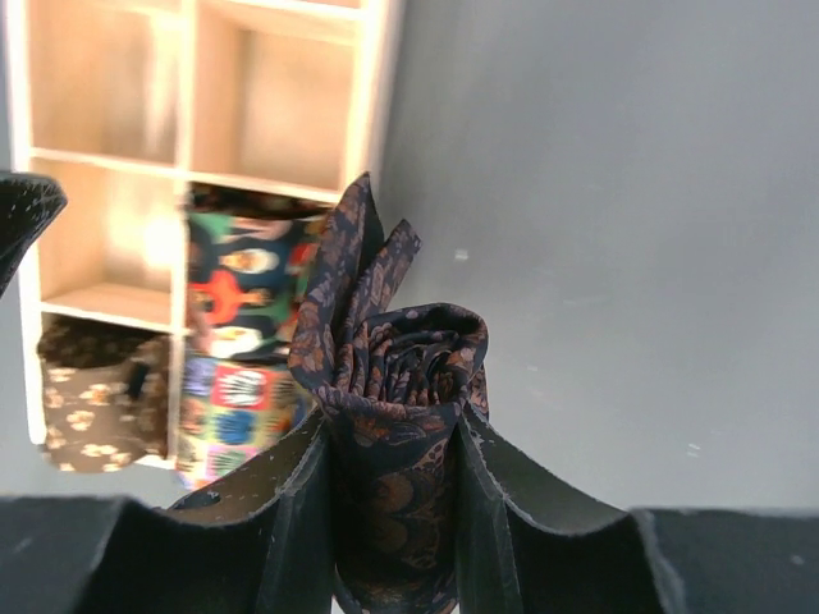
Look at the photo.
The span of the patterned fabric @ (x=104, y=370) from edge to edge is 5.6 centimeters.
